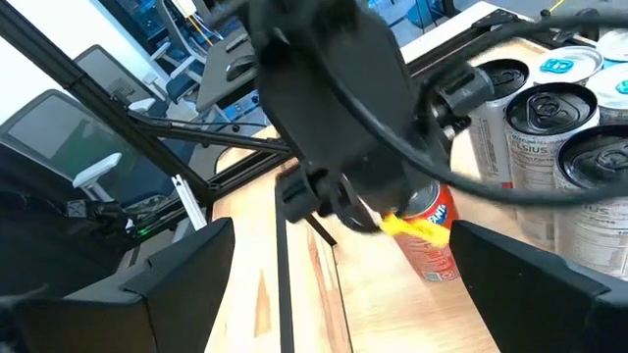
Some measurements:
On a mirror-reversed display of this view, which side of the red can seen at (430, 205) would the canned beverage seen at (552, 111) show up on, right or left? Left
If the red can seen at (430, 205) were nudged slightly rightward in the image, would it get farther sideways from the canned beverage seen at (552, 111)? No
